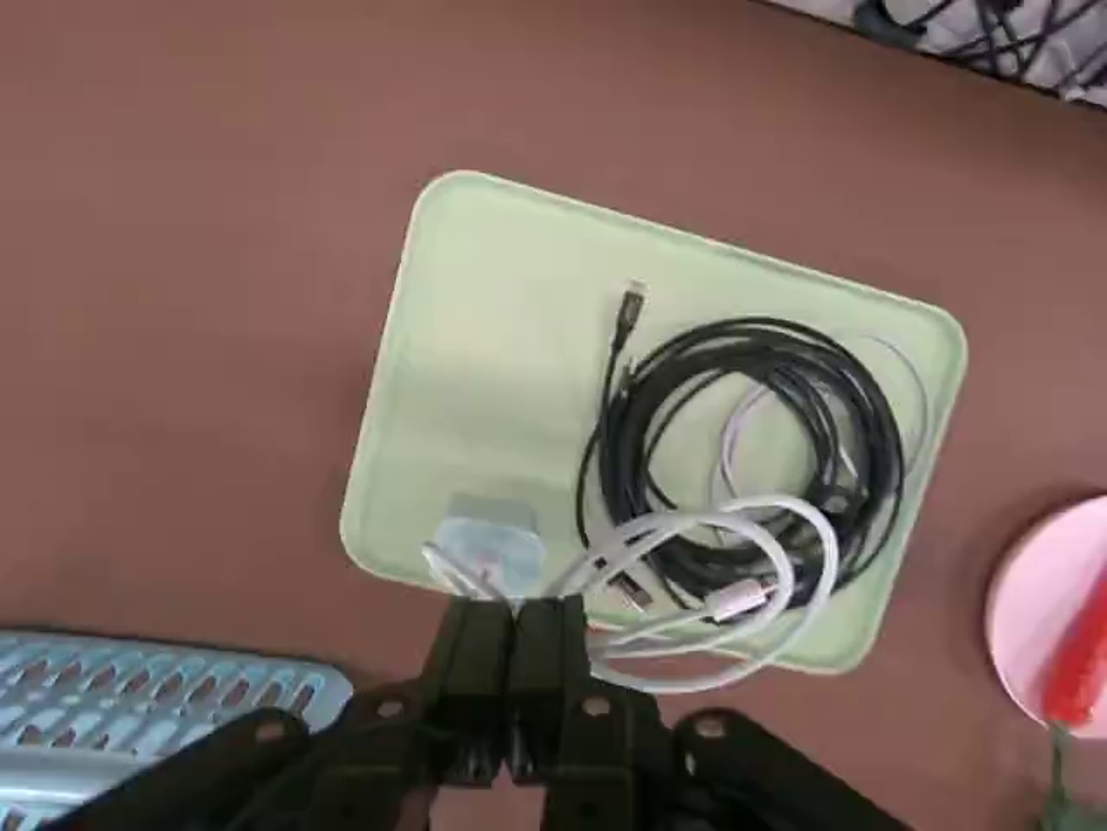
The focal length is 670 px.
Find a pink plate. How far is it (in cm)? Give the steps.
Position in the image: (1043, 584)
Edge pixels: (1004, 687), (1077, 504)
Apparent size = √((1077 − 1004)² + (687 − 504)²) = 197 px
True size ≈ 14.2 cm
Depth = focal length × true size / apparent size = 670 × 14.2 / 197 = 48.3 cm
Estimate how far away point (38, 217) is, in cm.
40.8
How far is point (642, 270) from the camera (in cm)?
44.0
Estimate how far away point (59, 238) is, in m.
0.411
